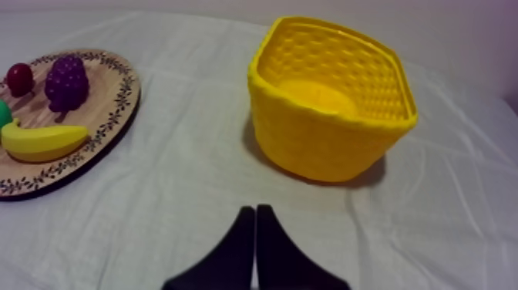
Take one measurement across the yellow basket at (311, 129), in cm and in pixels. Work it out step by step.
True size ~ 15.8 cm
Edge pixels: (250, 65), (397, 138)
Size in pixels = sqrt((397 - 250)**2 + (138 - 65)**2) = 164 px
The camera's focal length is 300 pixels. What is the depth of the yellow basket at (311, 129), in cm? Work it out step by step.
Distance = focal length * true size / size in pixels = 300 * 15.8 / 164 = 28.9 cm
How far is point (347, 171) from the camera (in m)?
0.313
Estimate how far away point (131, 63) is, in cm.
43.3
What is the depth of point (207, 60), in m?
0.470
